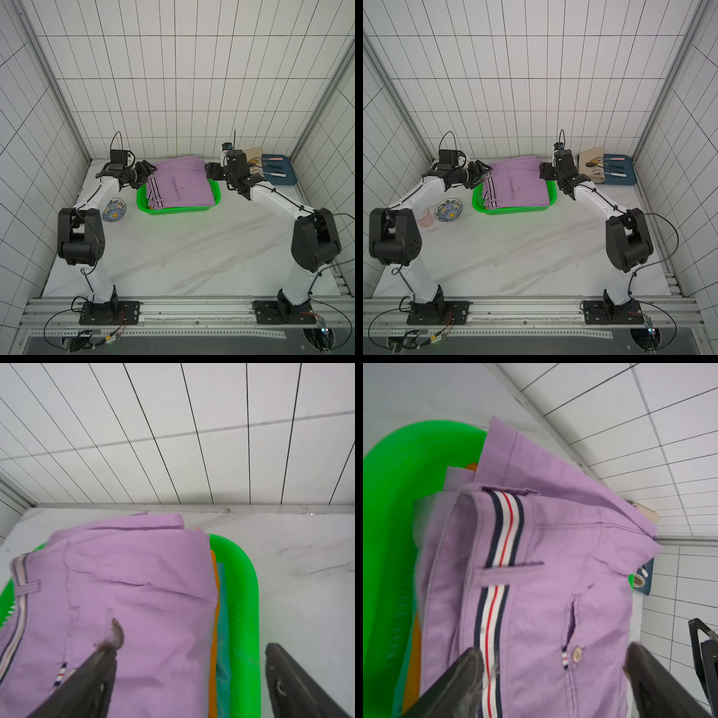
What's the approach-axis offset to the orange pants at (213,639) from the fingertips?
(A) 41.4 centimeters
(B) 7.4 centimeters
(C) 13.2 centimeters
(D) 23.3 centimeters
B

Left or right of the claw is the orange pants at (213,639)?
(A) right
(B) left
A

